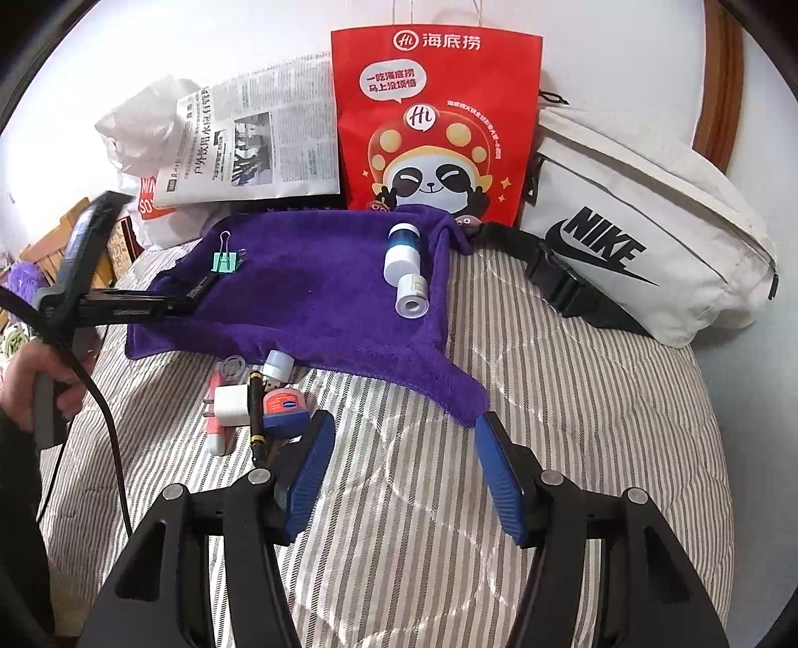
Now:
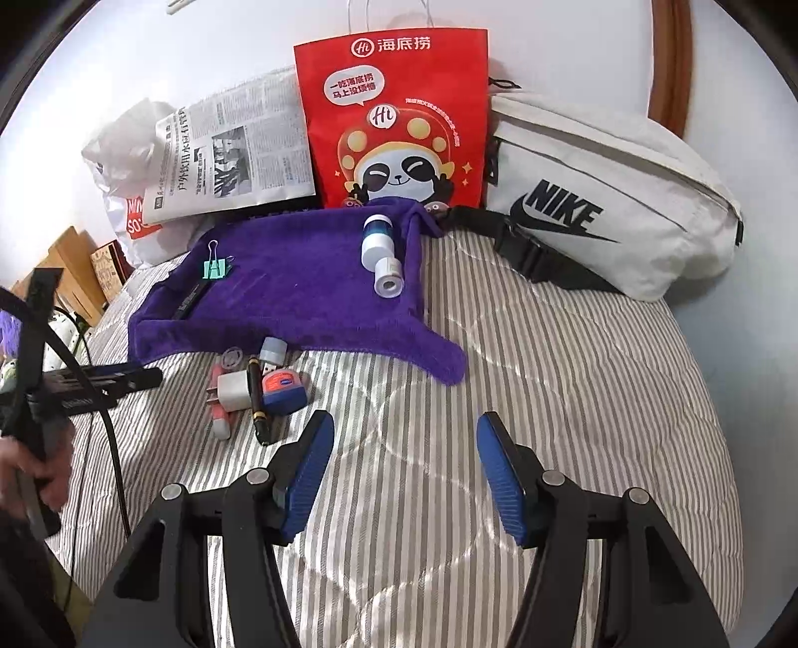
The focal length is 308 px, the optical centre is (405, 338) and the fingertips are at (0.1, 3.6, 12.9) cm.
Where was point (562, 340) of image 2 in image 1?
[588, 384]
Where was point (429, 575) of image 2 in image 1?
[424, 624]
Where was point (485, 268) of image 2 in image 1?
[514, 295]
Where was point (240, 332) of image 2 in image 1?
[244, 340]
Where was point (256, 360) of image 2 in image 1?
[258, 374]
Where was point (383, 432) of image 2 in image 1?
[391, 472]
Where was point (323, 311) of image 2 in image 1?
[337, 325]
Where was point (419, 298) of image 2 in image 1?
[442, 322]
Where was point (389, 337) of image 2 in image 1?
[407, 364]
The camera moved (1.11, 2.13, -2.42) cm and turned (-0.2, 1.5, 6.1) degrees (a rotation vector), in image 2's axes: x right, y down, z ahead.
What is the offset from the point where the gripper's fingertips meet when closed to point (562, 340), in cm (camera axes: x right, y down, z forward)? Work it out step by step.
Same point in image 1: (588, 384)
Lens distortion: too large to triangulate
Depth by eye ≈ 26.3 cm
Right of the camera ≈ 14.8 cm
Down from the camera ≈ 0.2 cm
From the fingertips = (right, down, depth) − fingertips = (14.8, 0.2, 26.3) − (0.1, 3.6, 12.9) = (14.7, -3.4, 13.4) cm
Would closing now pinch that exact spot? no
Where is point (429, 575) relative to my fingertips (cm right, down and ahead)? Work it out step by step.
Same point in image 1: (424, 624)
Lens distortion: too large to triangulate
Depth by eye ≈ 15.1 cm
Right of the camera ≈ 1.5 cm
Down from the camera ≈ 14.9 cm
From the fingertips = (right, down, depth) − fingertips = (1.5, 14.9, 15.1) − (0.1, 3.6, 12.9) = (1.4, 11.3, 2.2) cm
Would closing now pinch that exact spot? no
